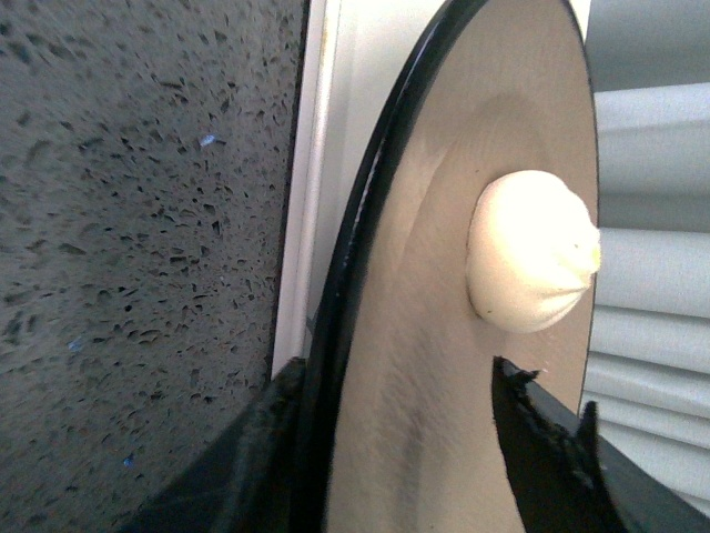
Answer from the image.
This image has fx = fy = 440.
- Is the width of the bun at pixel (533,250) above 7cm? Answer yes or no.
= No.
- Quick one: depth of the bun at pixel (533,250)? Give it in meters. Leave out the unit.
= 0.137
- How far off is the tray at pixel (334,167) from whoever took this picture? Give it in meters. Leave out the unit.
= 0.121
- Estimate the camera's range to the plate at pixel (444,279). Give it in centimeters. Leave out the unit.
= 13.7
